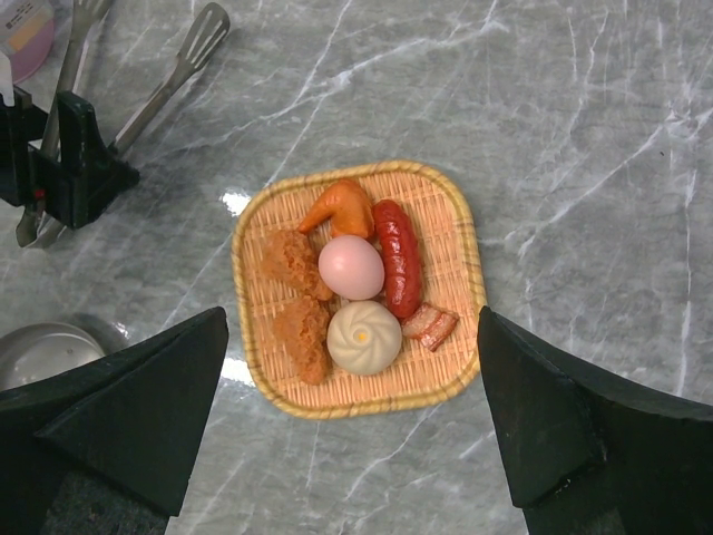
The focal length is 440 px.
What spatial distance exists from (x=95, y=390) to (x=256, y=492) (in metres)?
0.35

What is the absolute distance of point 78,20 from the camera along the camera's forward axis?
0.41 metres

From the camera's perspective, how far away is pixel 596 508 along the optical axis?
73mm

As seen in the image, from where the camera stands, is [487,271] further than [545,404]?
Yes

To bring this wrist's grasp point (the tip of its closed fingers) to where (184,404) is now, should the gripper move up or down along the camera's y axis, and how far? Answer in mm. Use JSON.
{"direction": "down", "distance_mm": 18}

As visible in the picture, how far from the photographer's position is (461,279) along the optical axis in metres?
0.35

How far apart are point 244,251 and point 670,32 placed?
0.41 metres

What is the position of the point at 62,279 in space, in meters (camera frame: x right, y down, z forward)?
(-0.278, 0.013, 0.400)

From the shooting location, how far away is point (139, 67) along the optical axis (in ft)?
1.33

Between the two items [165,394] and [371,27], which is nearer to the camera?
[165,394]

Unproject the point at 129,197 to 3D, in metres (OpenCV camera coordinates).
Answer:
(-0.215, -0.062, 0.399)

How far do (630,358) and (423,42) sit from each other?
0.32 metres

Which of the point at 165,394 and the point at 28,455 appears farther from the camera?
the point at 165,394

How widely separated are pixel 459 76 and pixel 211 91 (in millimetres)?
224

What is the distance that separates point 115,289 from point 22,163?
135mm

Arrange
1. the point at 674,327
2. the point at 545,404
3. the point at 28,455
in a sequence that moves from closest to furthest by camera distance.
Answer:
the point at 28,455 → the point at 545,404 → the point at 674,327

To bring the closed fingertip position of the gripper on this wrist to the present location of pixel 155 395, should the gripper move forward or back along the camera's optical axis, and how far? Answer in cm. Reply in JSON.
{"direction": "back", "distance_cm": 4.9}

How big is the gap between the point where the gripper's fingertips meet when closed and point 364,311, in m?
0.19

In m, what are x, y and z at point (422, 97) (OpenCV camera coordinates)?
(0.051, -0.147, 0.383)

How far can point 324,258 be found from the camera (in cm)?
33.8

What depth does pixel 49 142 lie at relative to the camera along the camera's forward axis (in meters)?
0.38

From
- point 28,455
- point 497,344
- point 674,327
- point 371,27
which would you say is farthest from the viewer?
point 371,27

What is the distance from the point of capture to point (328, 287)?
0.35 metres

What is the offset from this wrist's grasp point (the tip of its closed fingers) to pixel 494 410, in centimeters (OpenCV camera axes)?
(4.4, 2.5, -2.0)

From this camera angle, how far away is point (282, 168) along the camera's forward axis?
0.39 m

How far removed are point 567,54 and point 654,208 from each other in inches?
5.99

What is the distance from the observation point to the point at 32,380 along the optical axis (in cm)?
38.5
